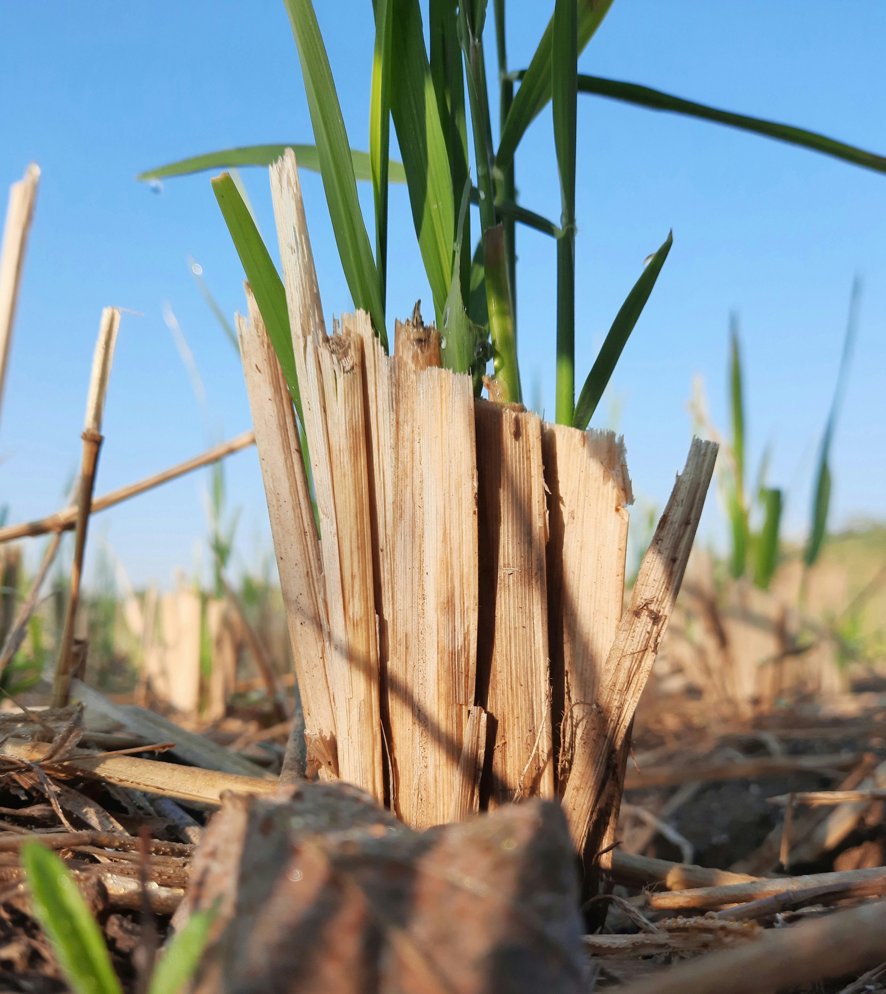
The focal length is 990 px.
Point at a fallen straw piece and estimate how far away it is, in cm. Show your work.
Position in the image: (734, 770)
Endpoints: (624, 780), (857, 758)
Span in pixels = sqrt((857 - 624)^2 + (780 - 758)^2) = 234 px
Actual span: about 5.1 cm
Depth = focal length * actual span / span in pixels = 990 * 5.1 / 234 = 21.6 cm
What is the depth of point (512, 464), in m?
0.128
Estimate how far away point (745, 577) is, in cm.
34.0
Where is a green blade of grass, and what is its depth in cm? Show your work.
Position in the image: (827, 435)
Endpoints: (808, 567), (857, 276)
Span in pixels = sqrt((857 - 808)^2 + (567 - 276)^2) = 295 px
Actual span: about 9.5 cm
Depth = focal length * actual span / span in pixels = 990 * 9.5 / 295 = 31.9 cm
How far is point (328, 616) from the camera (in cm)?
13.1
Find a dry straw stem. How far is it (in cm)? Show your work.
Position in the image: (335, 489)
Endpoints: (290, 151), (375, 797)
Span in pixels = sqrt((375 - 290)^2 + (797 - 151)^2) = 652 px
Actual span: about 8.5 cm
Depth = focal length * actual span / span in pixels = 990 * 8.5 / 652 = 12.9 cm
